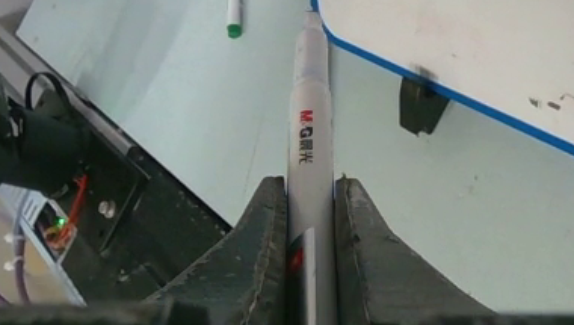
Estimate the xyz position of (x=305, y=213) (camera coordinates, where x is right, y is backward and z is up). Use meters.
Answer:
(0.004, -0.124, -0.010)

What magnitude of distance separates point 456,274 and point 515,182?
5.5 cm

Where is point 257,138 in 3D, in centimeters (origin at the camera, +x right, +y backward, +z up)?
(-1.9, -44.5, 1.7)

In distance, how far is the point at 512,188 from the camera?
0.322 meters

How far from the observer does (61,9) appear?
67.7cm

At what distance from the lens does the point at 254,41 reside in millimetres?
472

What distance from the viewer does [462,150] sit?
13.54 inches

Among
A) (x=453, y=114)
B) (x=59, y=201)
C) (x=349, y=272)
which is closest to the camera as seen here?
(x=349, y=272)

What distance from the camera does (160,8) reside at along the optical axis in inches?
22.07

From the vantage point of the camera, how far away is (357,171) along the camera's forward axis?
38.6cm

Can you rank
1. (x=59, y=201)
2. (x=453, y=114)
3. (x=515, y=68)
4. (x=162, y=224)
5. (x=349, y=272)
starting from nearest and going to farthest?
(x=349, y=272) → (x=515, y=68) → (x=453, y=114) → (x=162, y=224) → (x=59, y=201)

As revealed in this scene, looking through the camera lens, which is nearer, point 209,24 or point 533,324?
point 533,324

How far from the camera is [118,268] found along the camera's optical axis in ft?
1.643

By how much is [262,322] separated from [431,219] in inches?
11.16

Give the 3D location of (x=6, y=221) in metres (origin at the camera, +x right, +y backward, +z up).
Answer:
(-0.265, -0.632, -0.055)

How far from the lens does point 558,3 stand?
0.252m

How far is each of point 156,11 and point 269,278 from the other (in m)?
0.508

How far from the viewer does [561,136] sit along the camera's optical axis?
0.287m

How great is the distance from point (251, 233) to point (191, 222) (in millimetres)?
364

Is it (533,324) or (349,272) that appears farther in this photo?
(349,272)

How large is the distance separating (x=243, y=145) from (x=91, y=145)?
0.172m

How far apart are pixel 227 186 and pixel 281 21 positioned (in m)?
0.122
